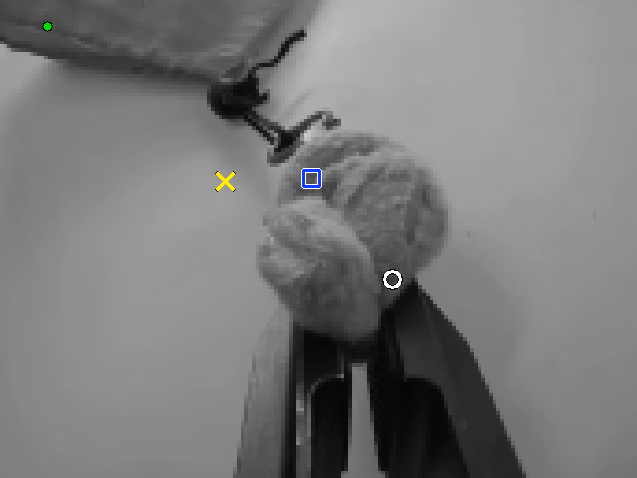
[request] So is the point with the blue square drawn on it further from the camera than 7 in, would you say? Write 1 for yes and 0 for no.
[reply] 0
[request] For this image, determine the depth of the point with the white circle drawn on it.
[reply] 2.7 in
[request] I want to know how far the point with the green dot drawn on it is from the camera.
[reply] 7.7 in
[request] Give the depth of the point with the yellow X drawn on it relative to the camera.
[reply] 6.2 in
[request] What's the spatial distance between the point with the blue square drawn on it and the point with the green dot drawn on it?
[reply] 7.9 in
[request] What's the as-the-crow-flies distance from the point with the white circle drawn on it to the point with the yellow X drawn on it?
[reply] 4.2 in
